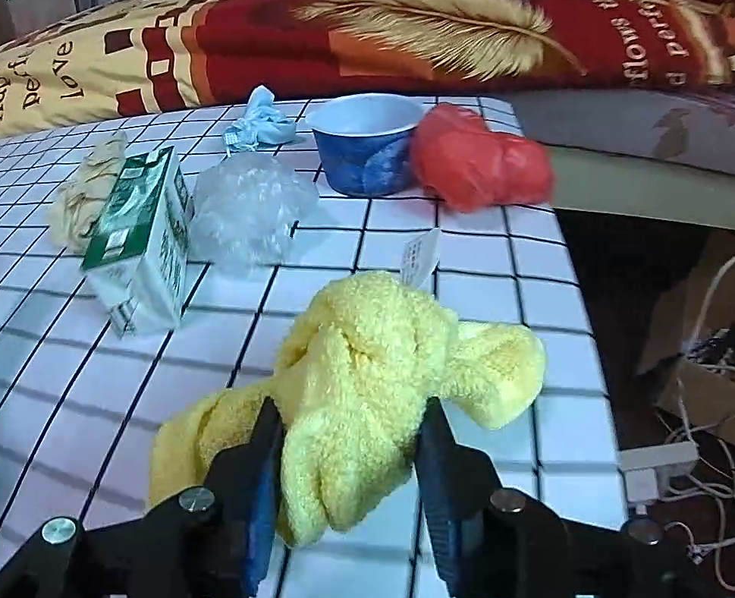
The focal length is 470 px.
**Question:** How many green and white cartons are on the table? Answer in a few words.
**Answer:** One carton

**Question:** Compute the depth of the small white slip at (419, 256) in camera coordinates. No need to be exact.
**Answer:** About 271mm.

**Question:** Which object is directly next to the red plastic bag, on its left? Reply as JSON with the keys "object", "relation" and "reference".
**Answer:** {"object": "blue tub", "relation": "next to", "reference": "red plastic bag"}

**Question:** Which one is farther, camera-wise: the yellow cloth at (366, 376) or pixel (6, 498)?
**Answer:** Pixel (6, 498).

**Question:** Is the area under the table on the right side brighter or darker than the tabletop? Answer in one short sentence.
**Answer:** The area on the right under the table is darker than the tabletop.

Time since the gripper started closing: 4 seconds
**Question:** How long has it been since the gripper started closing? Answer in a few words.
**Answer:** 4 seconds

